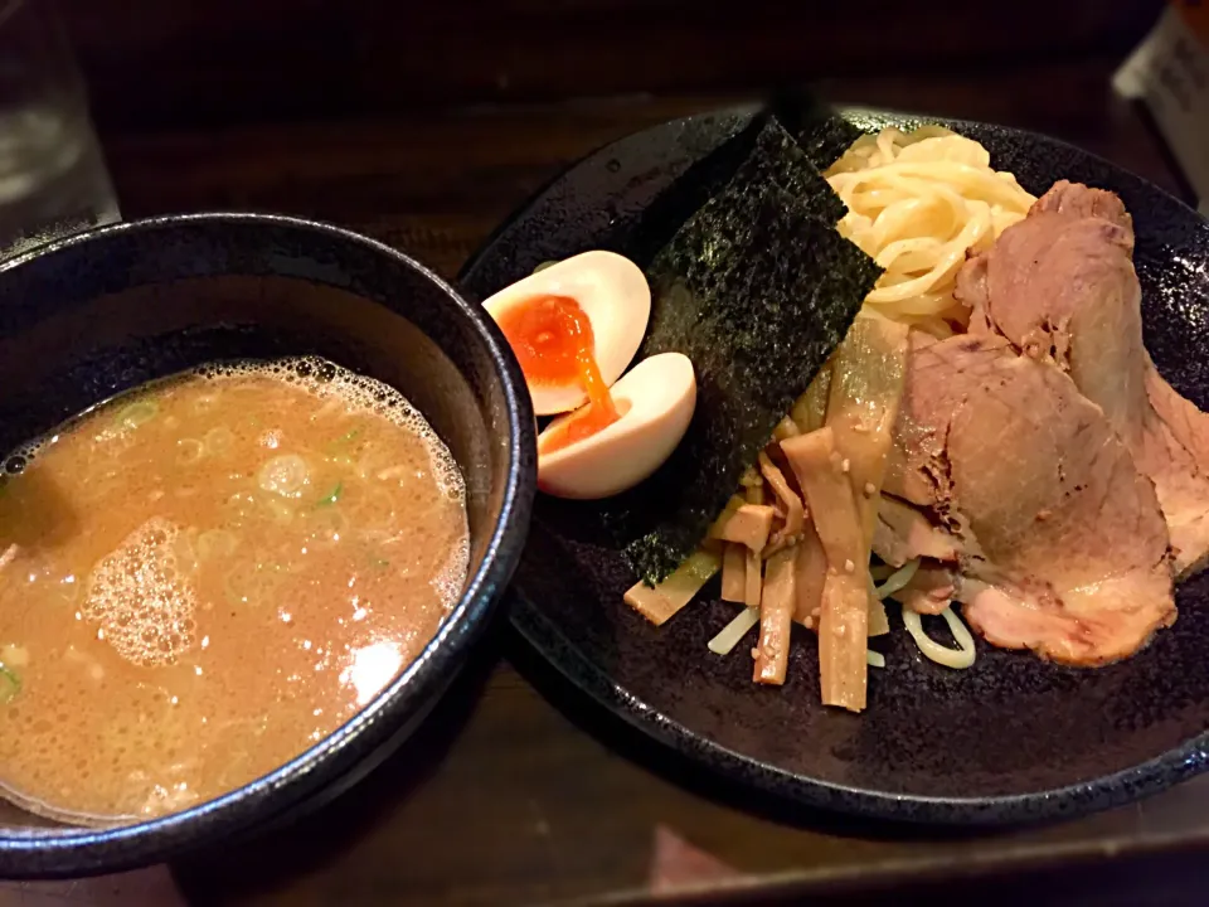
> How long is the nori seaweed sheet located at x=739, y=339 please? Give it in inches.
4.5 inches.
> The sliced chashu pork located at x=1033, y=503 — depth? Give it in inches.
14.8 inches.
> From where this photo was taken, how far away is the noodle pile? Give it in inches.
16.7 inches.
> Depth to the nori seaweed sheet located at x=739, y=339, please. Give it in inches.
15.2 inches.
